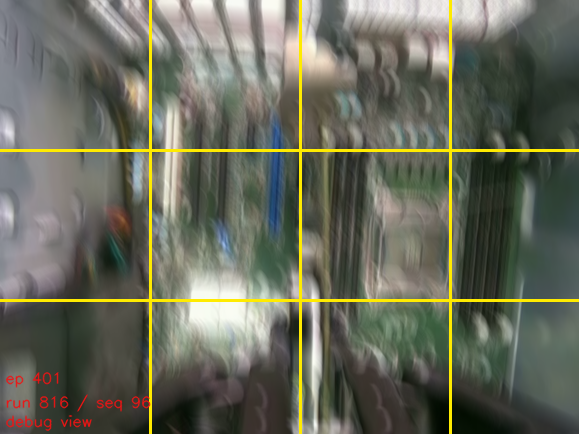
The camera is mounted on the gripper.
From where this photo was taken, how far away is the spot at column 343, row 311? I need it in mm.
295 millimeters
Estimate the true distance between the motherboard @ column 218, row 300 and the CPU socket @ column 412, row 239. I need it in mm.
166 millimeters
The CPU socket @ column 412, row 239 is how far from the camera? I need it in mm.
294 millimeters
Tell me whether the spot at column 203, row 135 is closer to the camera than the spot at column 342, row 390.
No
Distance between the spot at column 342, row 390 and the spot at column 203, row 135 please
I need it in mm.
229 millimeters
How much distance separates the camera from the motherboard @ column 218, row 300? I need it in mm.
289 millimeters
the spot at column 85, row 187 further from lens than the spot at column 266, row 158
No
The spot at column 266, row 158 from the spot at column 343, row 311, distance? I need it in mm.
140 millimeters
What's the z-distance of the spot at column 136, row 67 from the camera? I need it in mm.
278 millimeters
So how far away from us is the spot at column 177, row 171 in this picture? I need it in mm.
279 millimeters
